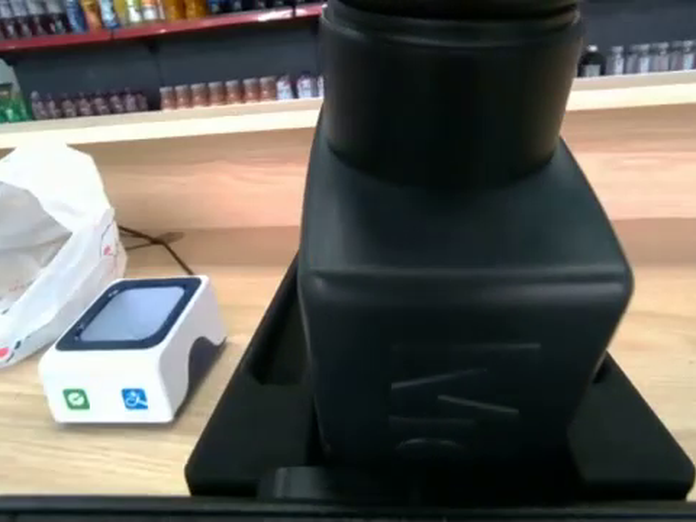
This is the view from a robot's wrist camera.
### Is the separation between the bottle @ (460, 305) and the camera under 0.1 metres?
yes

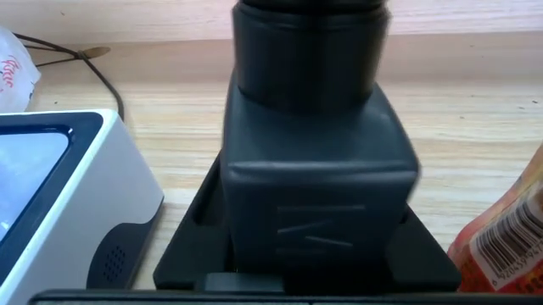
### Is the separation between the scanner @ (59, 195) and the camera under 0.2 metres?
yes

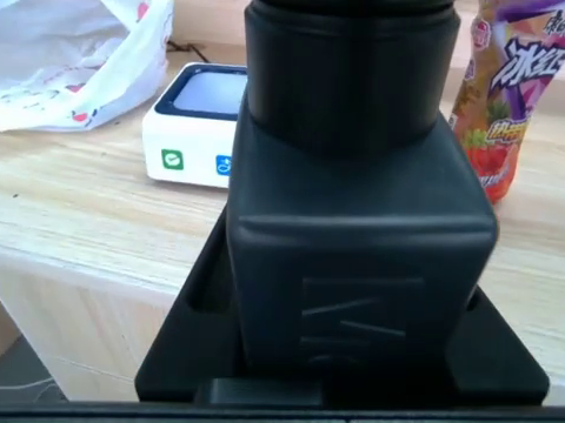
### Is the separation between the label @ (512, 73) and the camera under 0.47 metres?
yes

